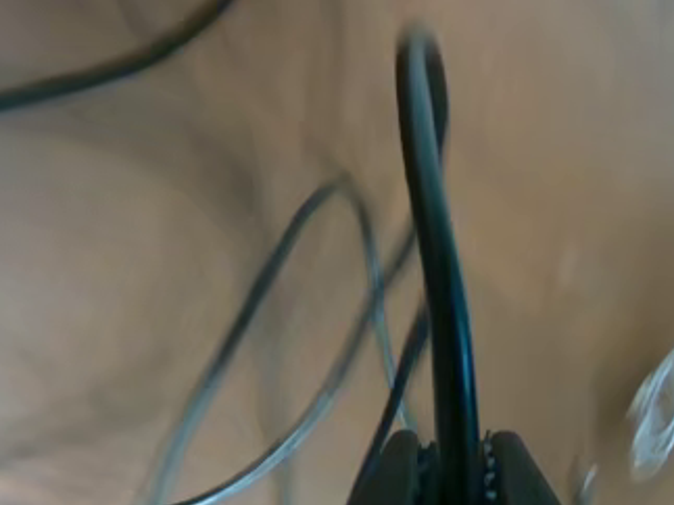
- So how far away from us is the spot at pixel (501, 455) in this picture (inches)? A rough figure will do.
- 3 in
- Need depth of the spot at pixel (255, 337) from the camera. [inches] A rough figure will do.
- 13 in
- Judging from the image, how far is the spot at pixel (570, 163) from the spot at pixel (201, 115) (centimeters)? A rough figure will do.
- 26 cm
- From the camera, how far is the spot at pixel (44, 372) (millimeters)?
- 273 mm
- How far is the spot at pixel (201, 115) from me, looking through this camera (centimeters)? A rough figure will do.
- 29 cm
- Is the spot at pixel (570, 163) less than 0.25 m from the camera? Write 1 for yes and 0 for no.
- 0
